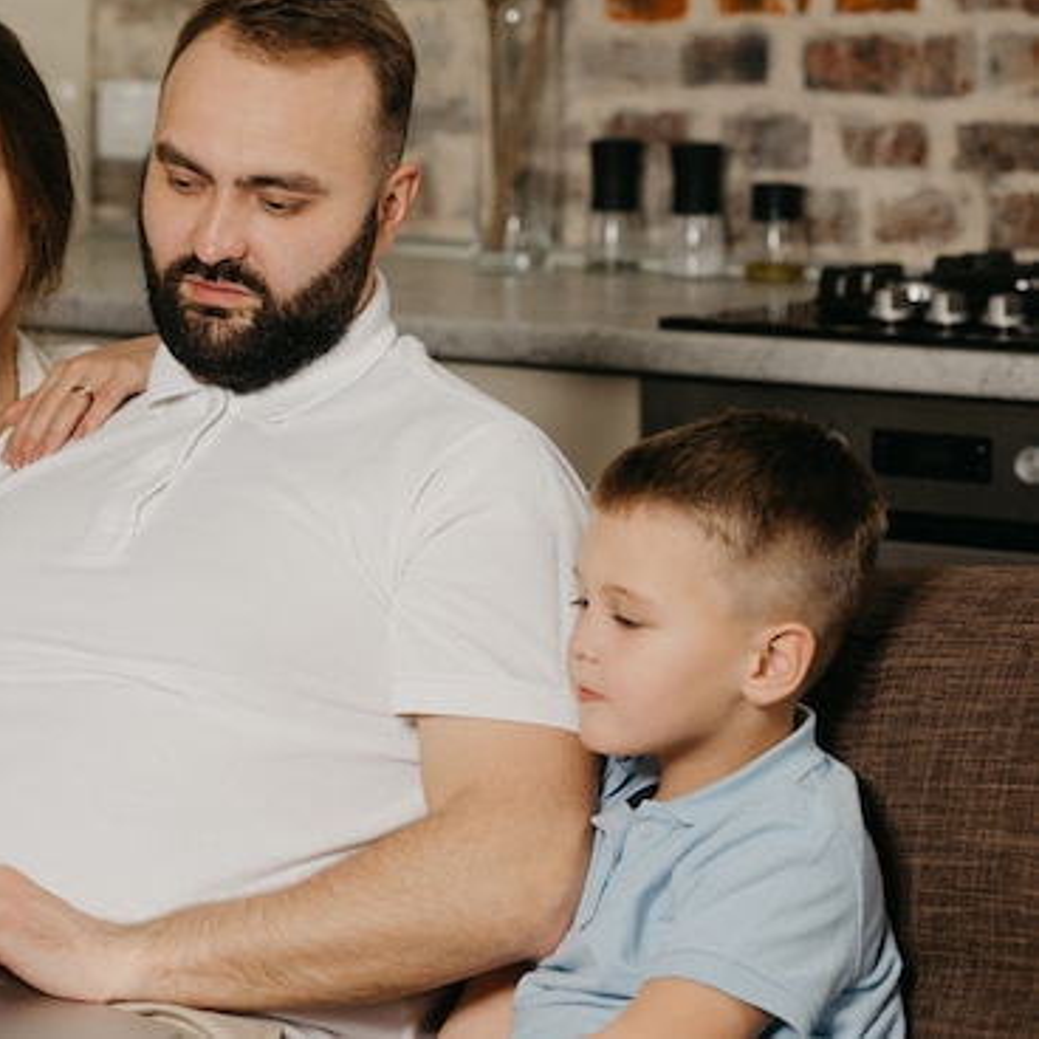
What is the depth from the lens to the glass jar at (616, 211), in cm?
375.6
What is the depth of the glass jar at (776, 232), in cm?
360.7
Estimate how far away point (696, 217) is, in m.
3.65
